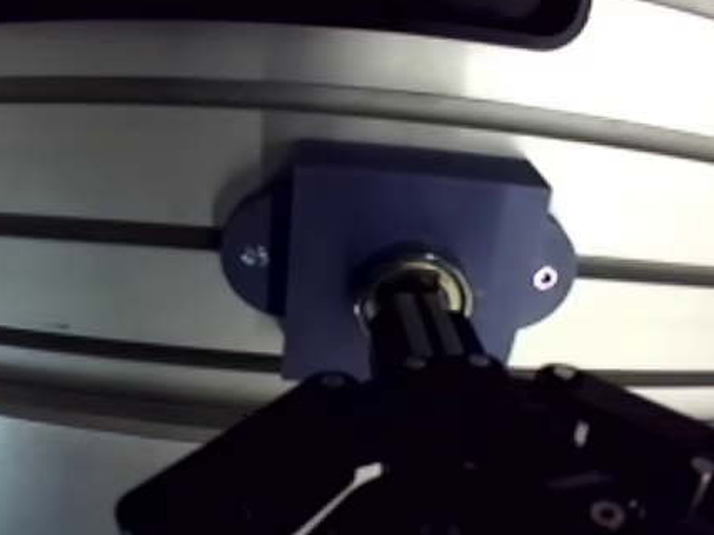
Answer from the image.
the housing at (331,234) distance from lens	183 mm
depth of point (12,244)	206 mm
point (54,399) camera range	237 mm
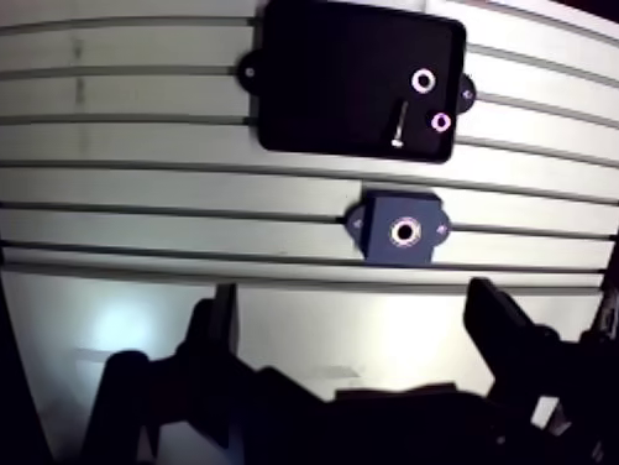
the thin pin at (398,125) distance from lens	457 mm
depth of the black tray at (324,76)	442 mm
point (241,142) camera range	466 mm
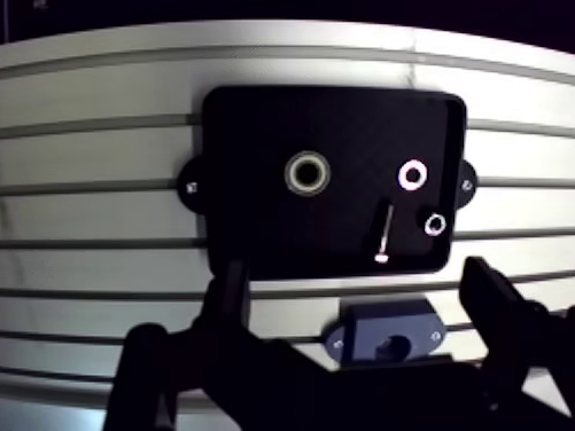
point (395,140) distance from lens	331 mm
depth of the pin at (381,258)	344 mm
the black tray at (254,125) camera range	317 mm
